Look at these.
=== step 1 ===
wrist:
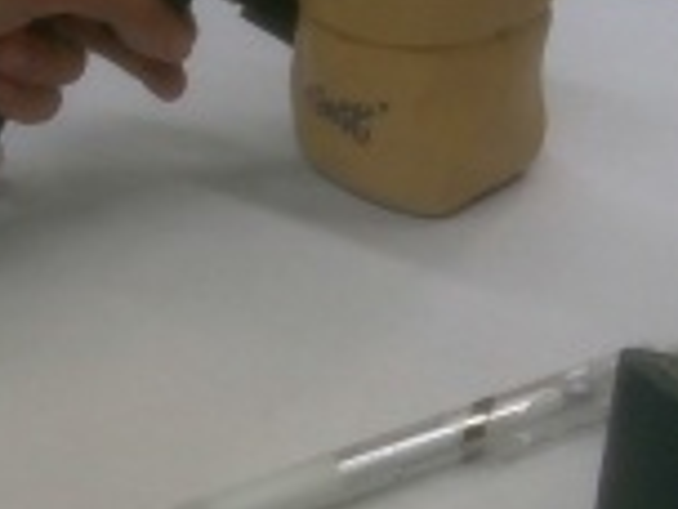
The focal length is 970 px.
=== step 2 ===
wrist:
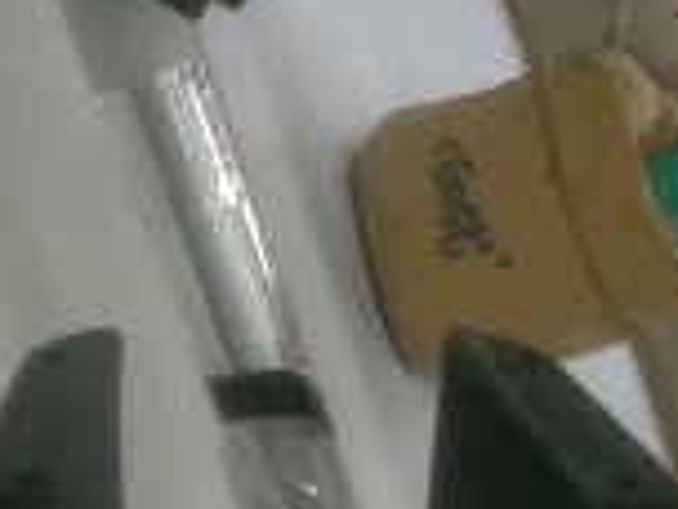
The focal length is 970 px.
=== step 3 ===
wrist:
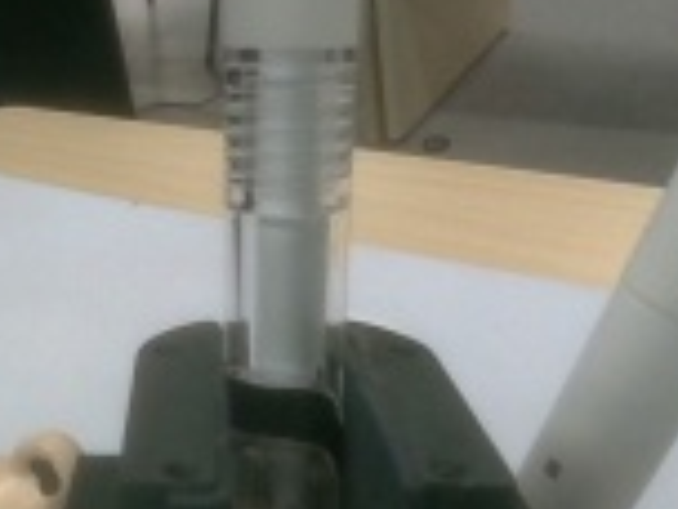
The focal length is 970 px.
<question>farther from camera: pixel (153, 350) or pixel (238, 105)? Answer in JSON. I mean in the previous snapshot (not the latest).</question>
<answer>{"answer": "pixel (238, 105)"}</answer>
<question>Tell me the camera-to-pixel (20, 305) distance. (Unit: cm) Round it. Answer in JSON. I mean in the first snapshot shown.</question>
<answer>{"answer_cm": 30}</answer>
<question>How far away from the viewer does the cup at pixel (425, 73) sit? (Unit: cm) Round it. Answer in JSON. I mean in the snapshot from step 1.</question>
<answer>{"answer_cm": 29}</answer>
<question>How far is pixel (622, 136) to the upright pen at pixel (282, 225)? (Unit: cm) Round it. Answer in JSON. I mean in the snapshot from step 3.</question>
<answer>{"answer_cm": 179}</answer>
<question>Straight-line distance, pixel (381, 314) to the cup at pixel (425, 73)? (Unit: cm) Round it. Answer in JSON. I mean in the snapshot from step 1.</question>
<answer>{"answer_cm": 7}</answer>
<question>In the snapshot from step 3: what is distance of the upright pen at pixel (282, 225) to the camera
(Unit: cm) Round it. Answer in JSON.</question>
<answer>{"answer_cm": 9}</answer>
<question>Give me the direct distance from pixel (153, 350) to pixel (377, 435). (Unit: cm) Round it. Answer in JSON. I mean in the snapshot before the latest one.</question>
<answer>{"answer_cm": 8}</answer>
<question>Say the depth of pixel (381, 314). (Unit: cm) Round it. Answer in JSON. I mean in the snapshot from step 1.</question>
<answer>{"answer_cm": 28}</answer>
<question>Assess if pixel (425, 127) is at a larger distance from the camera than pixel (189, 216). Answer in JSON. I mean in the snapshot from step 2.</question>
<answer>{"answer": true}</answer>
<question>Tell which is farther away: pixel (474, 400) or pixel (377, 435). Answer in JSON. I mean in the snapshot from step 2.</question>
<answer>{"answer": "pixel (377, 435)"}</answer>
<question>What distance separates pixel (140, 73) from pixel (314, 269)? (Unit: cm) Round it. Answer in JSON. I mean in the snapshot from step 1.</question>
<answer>{"answer_cm": 10}</answer>
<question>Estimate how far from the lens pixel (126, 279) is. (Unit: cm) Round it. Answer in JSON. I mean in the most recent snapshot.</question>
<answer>{"answer_cm": 34}</answer>
